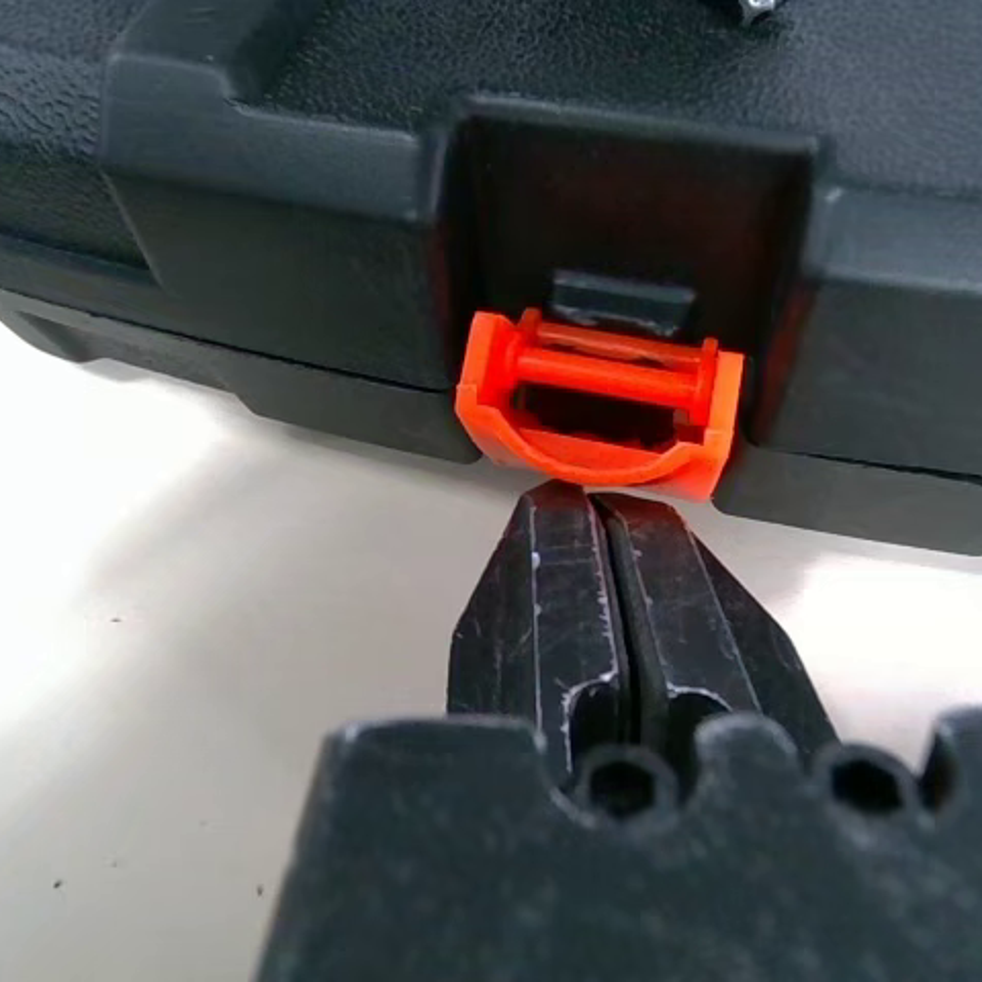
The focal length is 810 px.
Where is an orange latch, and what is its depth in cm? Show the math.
Pixel: (694, 383)
Edge pixels: (460, 381), (733, 426)
Size in the image = √((733 − 460)² + (426 − 381)²) = 277 px
Physical size ≈ 2.6 cm
Depth = focal length × physical size ÷ size in the image = 810 × 2.6 ÷ 277 = 7.6 cm
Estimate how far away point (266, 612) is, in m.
0.119
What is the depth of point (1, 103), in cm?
7.9
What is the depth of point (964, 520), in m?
0.096
